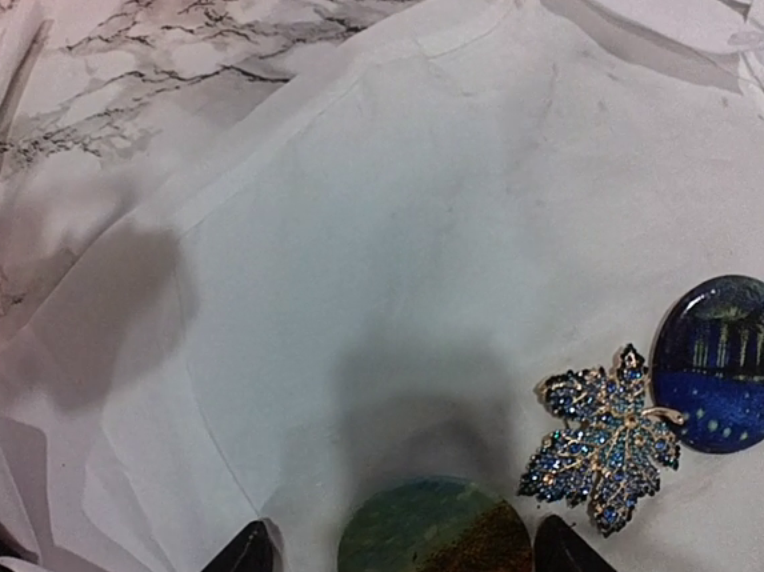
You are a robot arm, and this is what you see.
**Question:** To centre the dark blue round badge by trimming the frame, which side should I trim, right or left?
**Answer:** Left.

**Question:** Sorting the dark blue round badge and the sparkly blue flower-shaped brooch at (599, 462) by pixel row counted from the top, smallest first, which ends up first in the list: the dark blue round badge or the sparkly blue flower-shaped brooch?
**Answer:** The dark blue round badge.

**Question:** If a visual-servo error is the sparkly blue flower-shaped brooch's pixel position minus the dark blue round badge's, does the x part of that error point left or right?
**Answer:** Left.

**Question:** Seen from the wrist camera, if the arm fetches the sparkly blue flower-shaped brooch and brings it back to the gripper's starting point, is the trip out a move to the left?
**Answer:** No.

